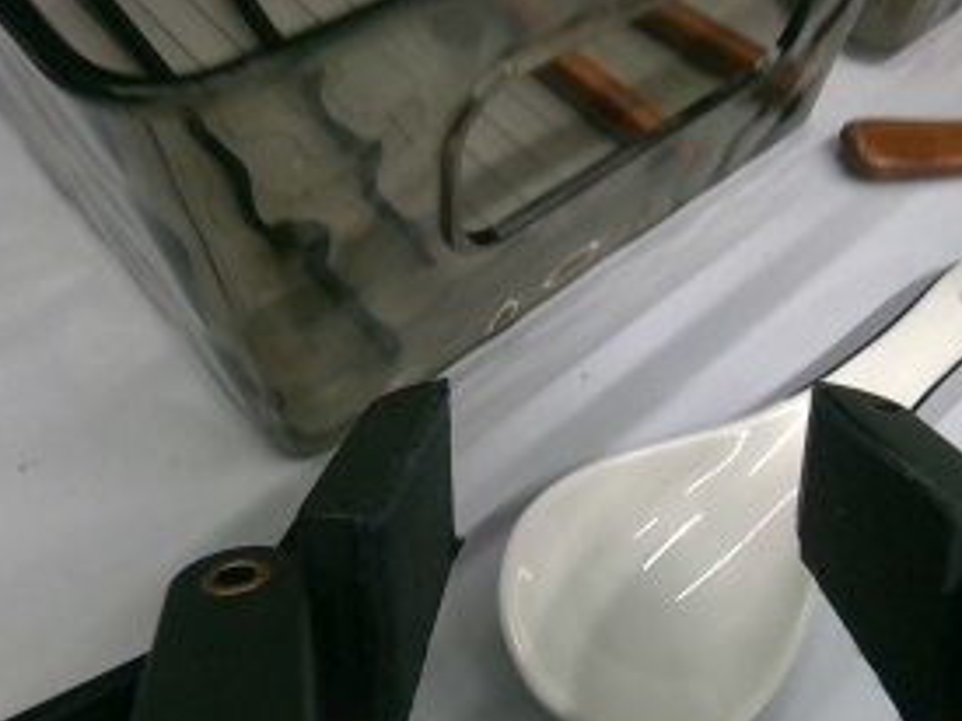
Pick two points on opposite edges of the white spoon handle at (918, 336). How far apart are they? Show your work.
Actual span ≈ 1.5 cm
Opposite edges: (900, 315), (949, 370)
Span in pixels = √((949 − 900)² + (370 − 315)²) = 74 px
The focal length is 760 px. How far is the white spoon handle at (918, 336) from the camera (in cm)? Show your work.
Distance from the camera = focal length × actual span ÷ span in pixels = 760 × 1.5 ÷ 74 = 15.4 cm
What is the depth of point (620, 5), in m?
0.10
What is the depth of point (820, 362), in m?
0.15
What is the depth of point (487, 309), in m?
0.14
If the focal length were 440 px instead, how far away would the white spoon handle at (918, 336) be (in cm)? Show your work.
Distance from the camera = focal length × actual span ÷ span in pixels = 440 × 1.5 ÷ 74 = 8.9 cm
